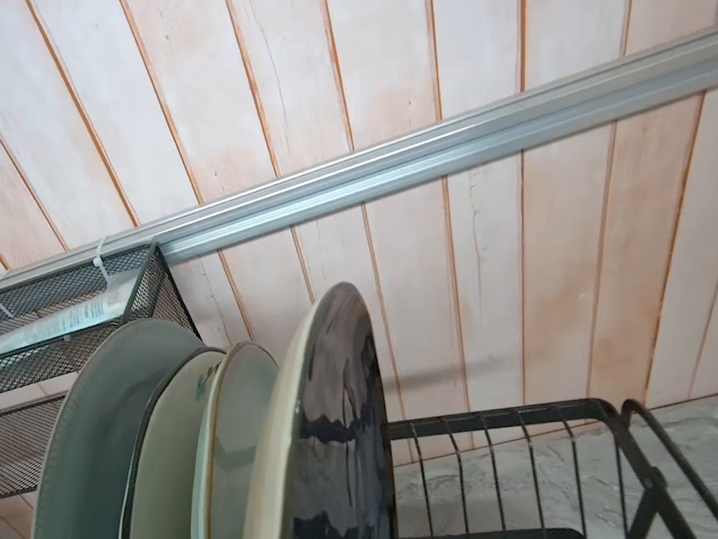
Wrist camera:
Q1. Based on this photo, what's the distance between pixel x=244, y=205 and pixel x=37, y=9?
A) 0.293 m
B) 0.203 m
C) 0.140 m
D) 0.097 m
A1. B) 0.203 m

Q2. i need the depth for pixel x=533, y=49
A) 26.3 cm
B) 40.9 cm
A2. B) 40.9 cm

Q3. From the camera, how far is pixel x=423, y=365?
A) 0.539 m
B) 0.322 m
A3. A) 0.539 m

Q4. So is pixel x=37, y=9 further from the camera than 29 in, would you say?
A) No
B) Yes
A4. A) No

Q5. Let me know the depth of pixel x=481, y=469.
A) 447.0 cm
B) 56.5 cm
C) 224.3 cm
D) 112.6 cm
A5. B) 56.5 cm

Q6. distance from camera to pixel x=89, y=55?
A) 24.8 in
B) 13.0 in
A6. B) 13.0 in

